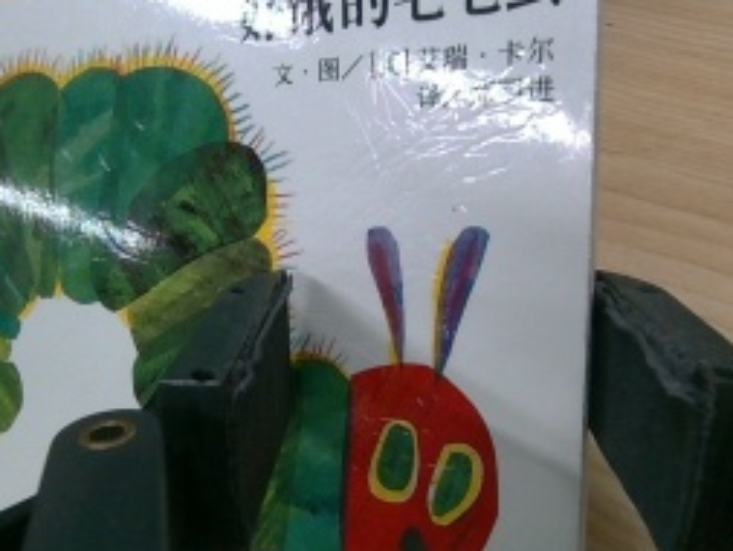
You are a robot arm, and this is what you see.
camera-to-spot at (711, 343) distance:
7 centimeters.
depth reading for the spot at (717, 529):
7 centimeters.
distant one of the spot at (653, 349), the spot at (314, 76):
The spot at (314, 76).
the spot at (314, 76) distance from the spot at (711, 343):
6 centimeters.
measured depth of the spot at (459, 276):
8 centimeters.
